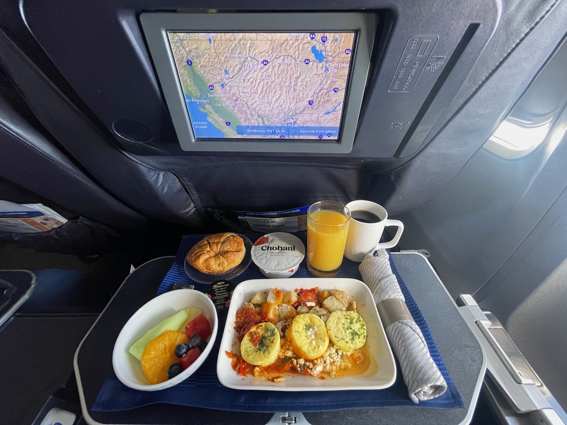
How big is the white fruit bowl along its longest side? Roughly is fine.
around 6 inches
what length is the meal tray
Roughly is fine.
It's about 15 inches long.
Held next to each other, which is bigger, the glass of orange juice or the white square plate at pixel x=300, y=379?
The white square plate.
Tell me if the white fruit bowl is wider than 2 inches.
yep
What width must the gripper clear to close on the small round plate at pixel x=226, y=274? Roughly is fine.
roughly 4 inches
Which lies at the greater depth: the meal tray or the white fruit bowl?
It would be the white fruit bowl.
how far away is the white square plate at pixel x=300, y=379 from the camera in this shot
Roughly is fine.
Depth: 15 inches.
